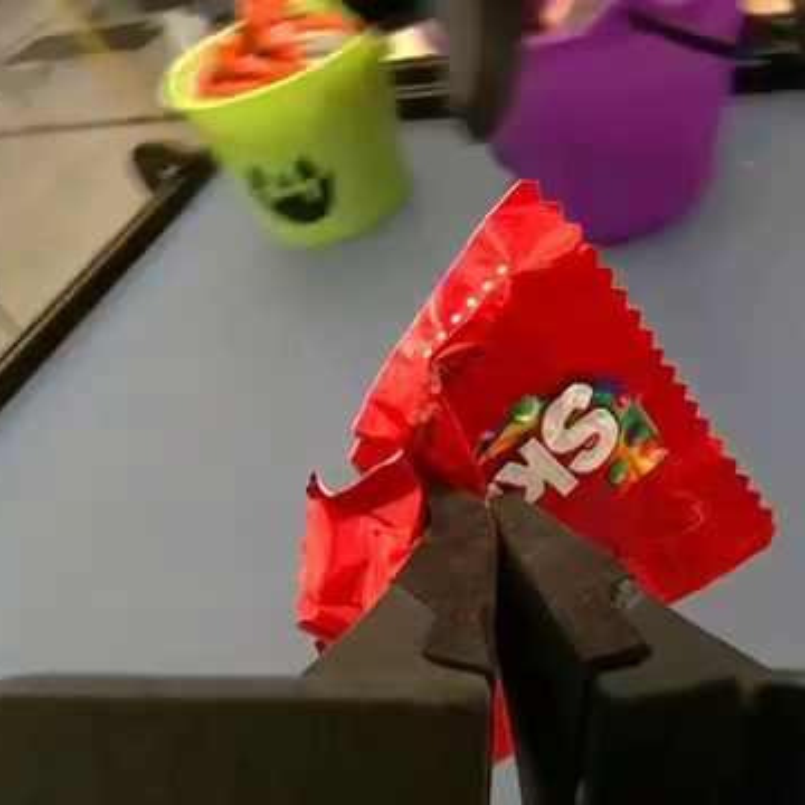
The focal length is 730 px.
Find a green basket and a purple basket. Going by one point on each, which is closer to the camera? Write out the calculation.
Green basket: pixel (302, 135), depth ≈ 42.7 cm
Purple basket: pixel (604, 135), depth ≈ 33.9 cm
Depths: 33.9 < 42.7
Closer: purple basket
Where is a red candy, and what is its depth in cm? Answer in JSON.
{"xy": [531, 403], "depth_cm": 13.0}
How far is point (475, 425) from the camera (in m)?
0.13
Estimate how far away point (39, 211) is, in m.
2.94
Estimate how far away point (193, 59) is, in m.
0.46
